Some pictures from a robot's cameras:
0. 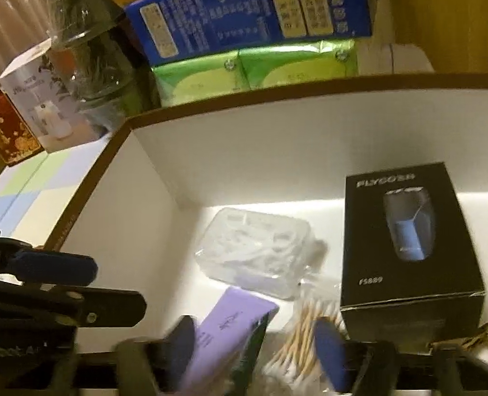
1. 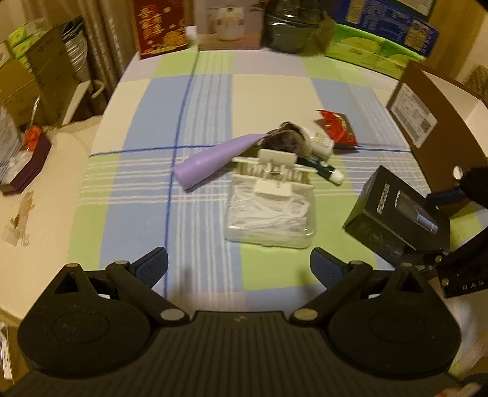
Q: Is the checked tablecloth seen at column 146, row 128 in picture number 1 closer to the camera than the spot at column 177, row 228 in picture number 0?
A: yes
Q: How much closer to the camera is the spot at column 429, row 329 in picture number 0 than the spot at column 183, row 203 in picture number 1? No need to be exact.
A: 3 inches
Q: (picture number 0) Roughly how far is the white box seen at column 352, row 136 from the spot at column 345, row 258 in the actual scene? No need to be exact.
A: 4 inches
